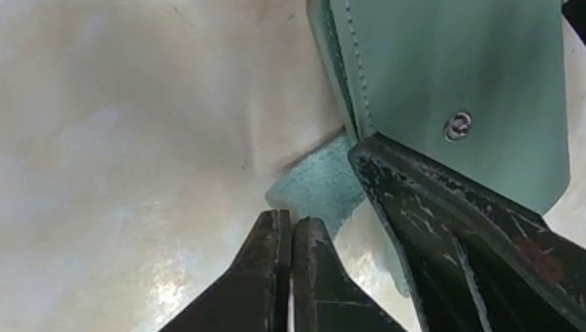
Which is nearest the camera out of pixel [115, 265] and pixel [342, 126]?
pixel [115, 265]
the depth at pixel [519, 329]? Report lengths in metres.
0.141 metres
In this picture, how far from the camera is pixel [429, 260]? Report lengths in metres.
0.166 metres
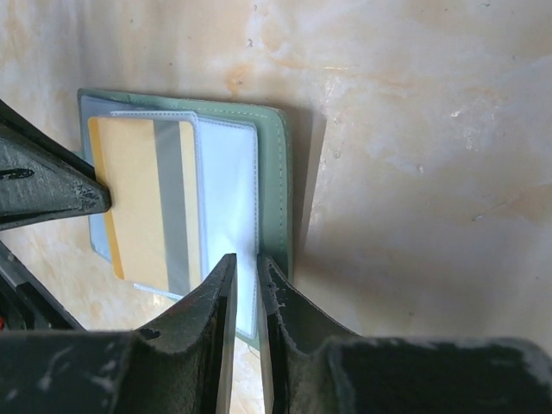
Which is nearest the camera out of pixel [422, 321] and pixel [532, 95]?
pixel [532, 95]
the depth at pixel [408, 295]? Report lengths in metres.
0.121 metres
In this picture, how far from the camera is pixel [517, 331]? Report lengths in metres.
0.104 metres
